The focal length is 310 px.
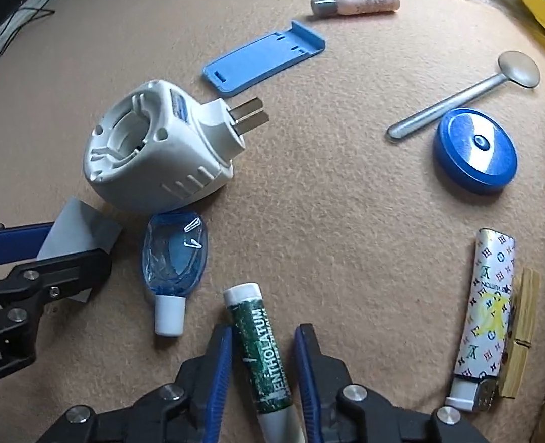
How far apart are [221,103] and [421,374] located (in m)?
0.15

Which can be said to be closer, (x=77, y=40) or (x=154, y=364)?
(x=154, y=364)

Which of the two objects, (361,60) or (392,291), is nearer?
(392,291)

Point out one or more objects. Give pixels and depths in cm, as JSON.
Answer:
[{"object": "patterned lighter", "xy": [485, 312], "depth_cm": 10.5}, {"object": "green lip-balm stick", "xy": [264, 353], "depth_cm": 10.9}, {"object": "blue round lid", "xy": [475, 151], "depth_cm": 13.0}, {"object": "pink tube", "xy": [357, 1], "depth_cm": 18.7}, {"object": "spoon", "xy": [463, 98], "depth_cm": 15.6}, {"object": "blue phone stand", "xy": [264, 58], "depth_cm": 18.3}]

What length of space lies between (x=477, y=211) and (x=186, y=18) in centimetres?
26.6

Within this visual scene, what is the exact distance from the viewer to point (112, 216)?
0.16 m

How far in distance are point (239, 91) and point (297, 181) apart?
7.3 cm

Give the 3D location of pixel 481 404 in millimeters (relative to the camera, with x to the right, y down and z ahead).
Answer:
(89, 73, 91)

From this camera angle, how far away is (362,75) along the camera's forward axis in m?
0.17

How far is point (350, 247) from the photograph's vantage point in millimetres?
134

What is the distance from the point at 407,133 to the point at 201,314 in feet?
0.45

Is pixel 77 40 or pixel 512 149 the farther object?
pixel 77 40

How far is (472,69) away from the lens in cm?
16.9

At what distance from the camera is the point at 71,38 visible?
0.875ft

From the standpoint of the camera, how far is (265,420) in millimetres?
100

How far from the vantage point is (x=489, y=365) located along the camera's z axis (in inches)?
3.80

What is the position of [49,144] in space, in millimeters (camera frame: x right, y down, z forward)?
(-173, -65, 193)

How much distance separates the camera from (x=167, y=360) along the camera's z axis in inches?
4.92
